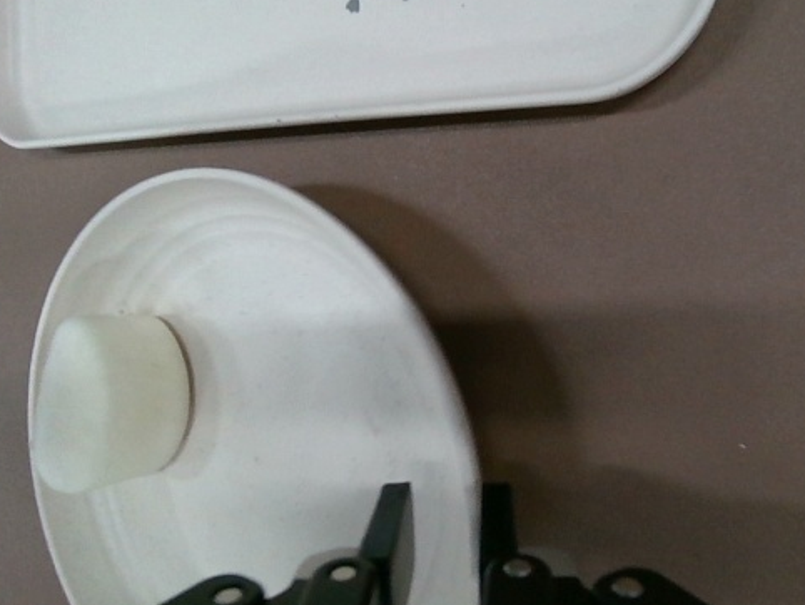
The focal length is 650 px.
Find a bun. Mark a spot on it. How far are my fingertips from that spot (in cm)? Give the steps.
Where the fingertips would meet: at (444, 520), depth ≈ 16.4 cm
Bun: at (112, 401), depth ≈ 20.9 cm
Forward = object depth - fingertip depth = 20.9 - 16.4 = 4.5 cm
Right of the fingertips ≈ -11.1 cm
Down from the fingertips ≈ -2.2 cm
Distance = √(forward² + right² + down²) = √(4.5² + (-11.1)² + (-2.2)²) = 12.2 cm
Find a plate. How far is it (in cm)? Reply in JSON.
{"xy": [249, 433], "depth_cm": 22.0}
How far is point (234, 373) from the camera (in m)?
0.222
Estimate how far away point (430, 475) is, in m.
0.186
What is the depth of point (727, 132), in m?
0.159
